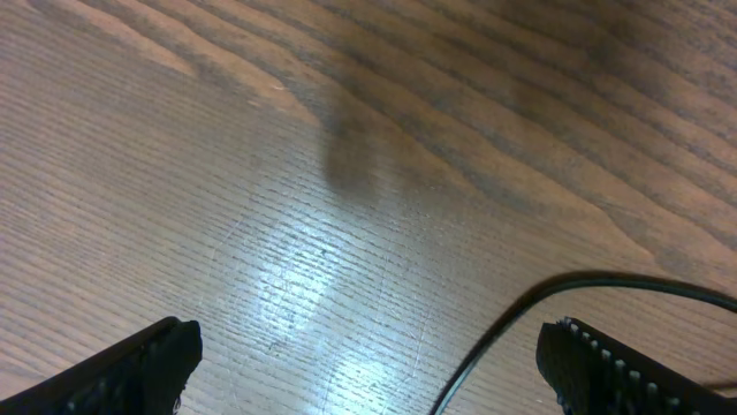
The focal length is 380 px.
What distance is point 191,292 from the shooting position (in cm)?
19.0

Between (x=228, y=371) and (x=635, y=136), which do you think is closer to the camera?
(x=635, y=136)

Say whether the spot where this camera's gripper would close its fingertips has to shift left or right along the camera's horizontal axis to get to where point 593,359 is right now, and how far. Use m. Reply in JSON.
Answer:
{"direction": "right", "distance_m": 0.048}

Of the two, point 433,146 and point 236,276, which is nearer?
point 433,146

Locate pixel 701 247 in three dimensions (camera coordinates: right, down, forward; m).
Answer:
(0.147, 0.017, 0.165)

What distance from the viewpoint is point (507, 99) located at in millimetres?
159

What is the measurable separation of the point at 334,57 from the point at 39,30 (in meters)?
0.136

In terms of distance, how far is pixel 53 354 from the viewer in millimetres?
205

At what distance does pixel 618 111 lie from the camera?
156 mm

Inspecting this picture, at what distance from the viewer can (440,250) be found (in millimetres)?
175

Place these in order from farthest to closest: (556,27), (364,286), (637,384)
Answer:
(364,286), (556,27), (637,384)

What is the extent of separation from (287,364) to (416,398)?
0.069m

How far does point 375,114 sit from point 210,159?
0.263 feet

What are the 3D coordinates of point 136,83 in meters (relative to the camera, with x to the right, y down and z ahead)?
(-0.108, -0.057, 0.170)

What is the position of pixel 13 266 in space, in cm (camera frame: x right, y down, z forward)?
(-18.9, 3.1, 19.5)

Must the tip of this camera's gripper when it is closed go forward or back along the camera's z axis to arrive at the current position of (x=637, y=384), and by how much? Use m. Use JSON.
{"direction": "back", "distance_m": 0.029}

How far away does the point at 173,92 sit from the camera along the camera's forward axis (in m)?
0.169

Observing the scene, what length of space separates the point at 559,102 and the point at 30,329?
29.2 cm

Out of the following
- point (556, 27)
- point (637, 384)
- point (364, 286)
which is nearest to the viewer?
point (637, 384)

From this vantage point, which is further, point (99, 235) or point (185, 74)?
point (99, 235)

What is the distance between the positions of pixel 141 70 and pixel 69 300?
0.128 metres

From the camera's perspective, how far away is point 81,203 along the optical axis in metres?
0.185

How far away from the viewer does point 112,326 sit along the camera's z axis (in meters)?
0.198

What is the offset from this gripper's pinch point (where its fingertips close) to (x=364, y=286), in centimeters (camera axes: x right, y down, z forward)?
(-0.3, 0.4, 8.6)

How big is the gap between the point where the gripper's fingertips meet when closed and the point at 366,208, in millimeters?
85

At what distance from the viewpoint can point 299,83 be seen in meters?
0.164
